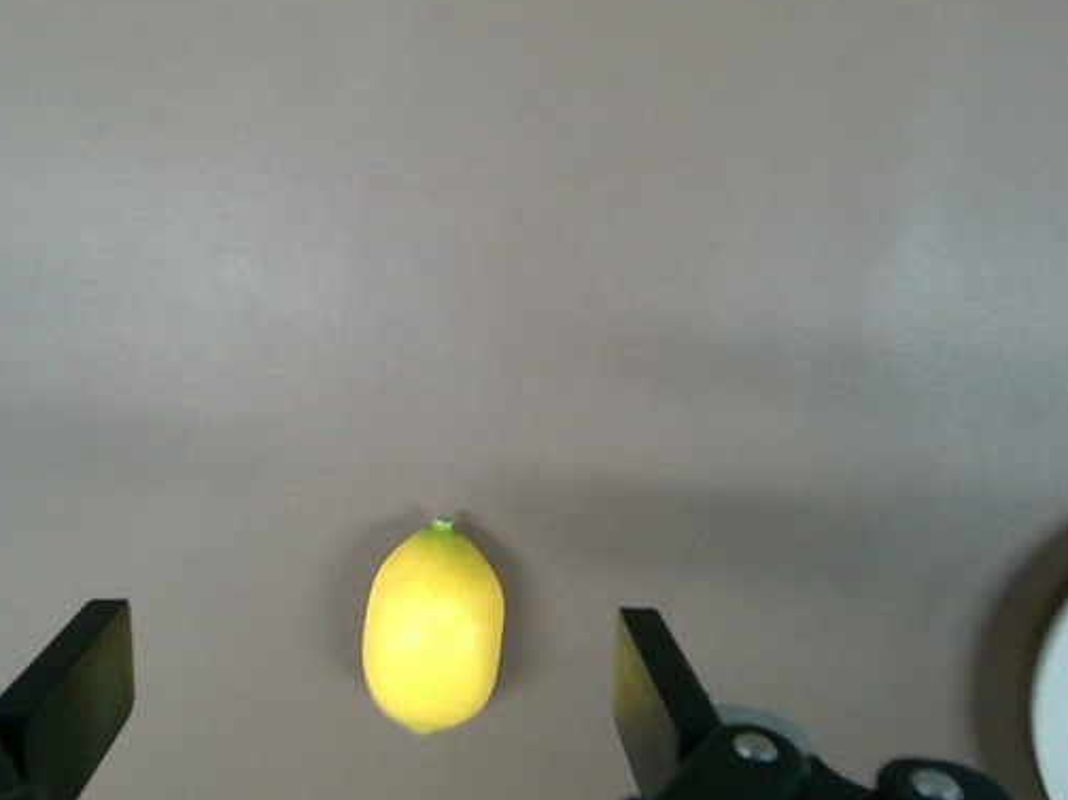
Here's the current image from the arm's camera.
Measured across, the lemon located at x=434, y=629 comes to 6.3 centimeters.
